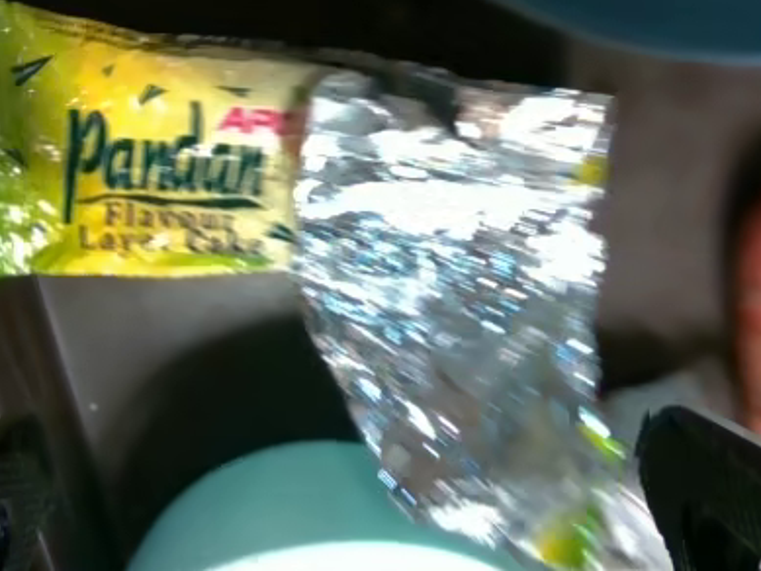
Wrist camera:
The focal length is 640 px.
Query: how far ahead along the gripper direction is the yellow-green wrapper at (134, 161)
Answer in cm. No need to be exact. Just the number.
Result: 5
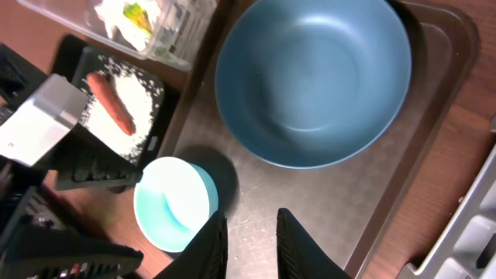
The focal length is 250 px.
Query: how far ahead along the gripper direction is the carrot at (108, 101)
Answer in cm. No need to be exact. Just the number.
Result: 32
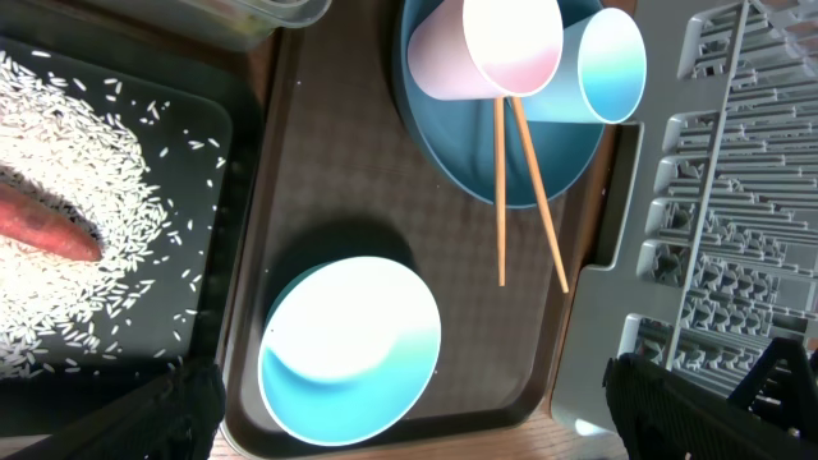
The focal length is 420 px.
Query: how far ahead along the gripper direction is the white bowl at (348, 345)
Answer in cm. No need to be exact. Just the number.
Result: 16
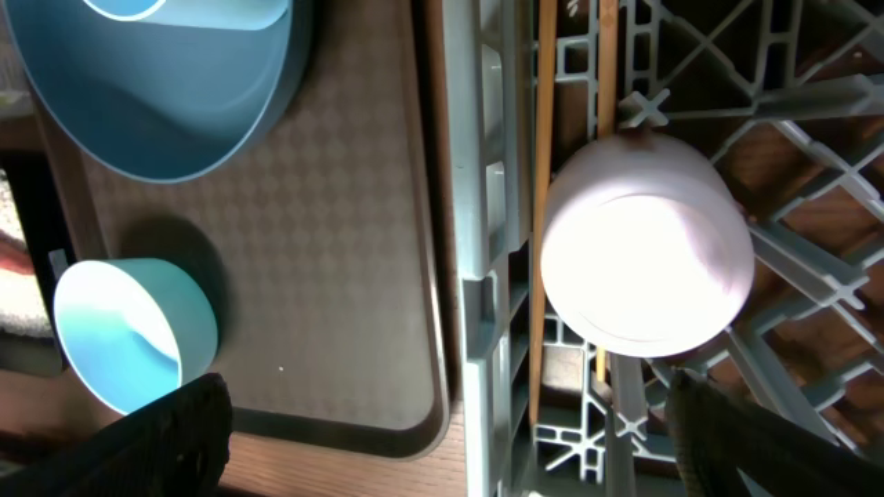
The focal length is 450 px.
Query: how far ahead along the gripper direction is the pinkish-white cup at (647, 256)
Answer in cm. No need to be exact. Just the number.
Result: 4
